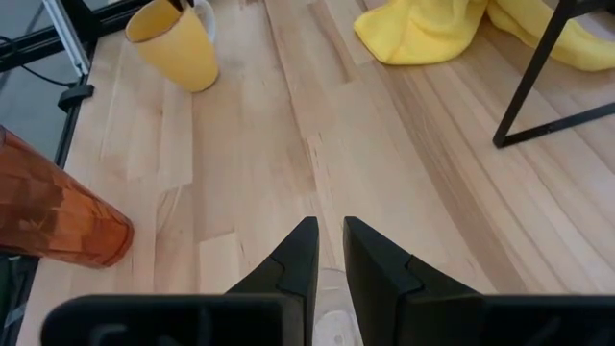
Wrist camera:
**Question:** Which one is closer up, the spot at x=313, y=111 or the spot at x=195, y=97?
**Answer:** Looks like the spot at x=313, y=111.

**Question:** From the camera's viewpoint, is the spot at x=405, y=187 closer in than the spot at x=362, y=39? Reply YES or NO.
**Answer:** YES

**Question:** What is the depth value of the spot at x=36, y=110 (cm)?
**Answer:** It's roughly 52.2 cm from the lens.

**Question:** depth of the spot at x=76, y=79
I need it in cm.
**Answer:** It's 53.9 cm away.

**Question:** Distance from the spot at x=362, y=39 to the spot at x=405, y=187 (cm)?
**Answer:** Estimated: 22.7 cm.

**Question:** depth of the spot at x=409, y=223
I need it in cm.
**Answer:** 28.9 cm from the camera.

